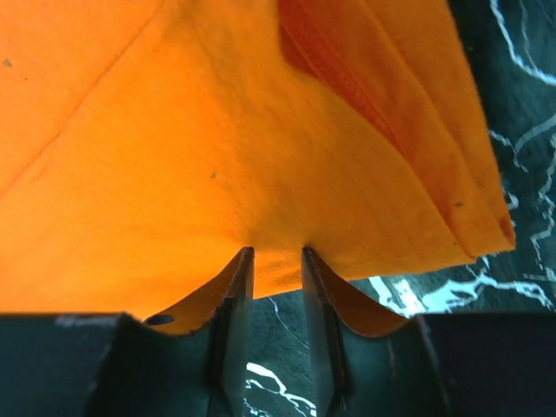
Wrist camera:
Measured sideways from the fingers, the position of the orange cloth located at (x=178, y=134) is 4 centimetres left.
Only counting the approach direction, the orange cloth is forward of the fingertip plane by 3 centimetres.
